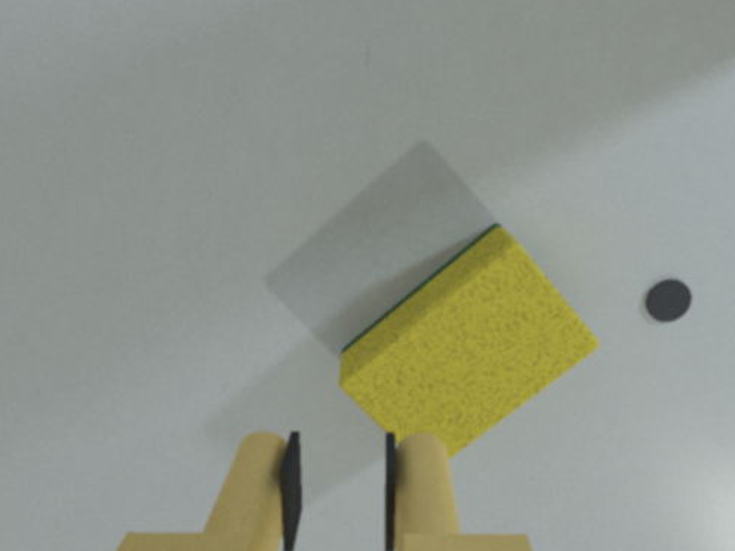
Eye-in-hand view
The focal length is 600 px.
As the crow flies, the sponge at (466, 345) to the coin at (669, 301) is 4.2 inches.
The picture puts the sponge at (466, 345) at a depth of 9.7 inches.
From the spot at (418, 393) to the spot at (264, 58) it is 6.0 inches.
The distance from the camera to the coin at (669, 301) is 10.9 inches.
